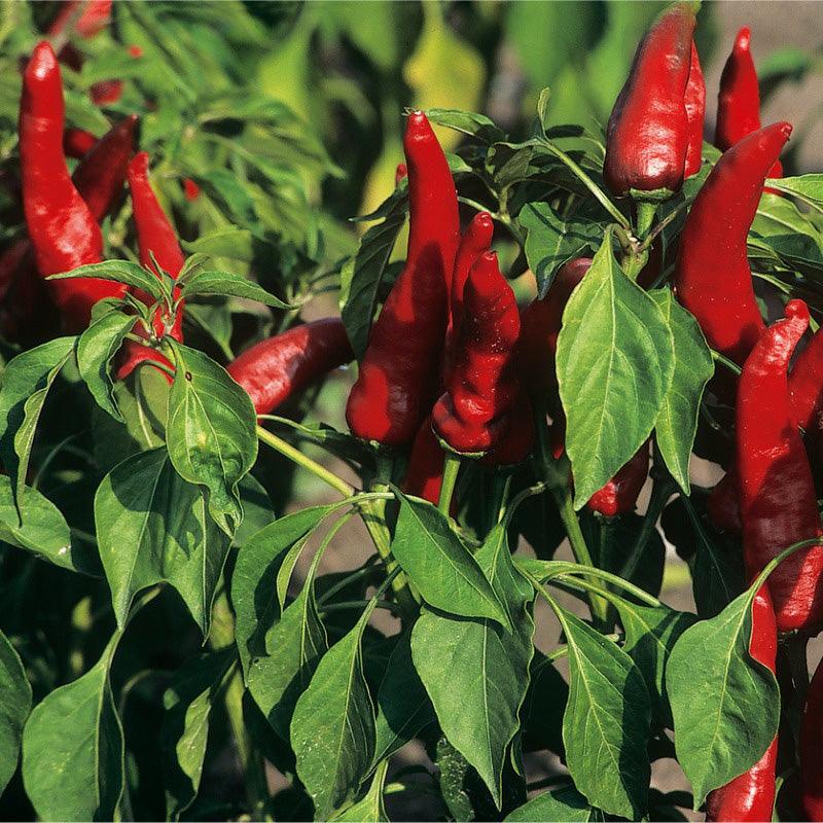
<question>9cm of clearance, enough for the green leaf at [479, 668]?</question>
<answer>Yes.</answer>
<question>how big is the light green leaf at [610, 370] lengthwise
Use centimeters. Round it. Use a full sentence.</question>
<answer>The length of the light green leaf at [610, 370] is about 8cm.</answer>
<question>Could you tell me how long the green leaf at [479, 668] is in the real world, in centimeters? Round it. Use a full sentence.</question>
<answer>Judging from the image, the green leaf at [479, 668] is about 9cm long.</answer>
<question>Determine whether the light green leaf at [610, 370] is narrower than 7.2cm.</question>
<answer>Yes.</answer>
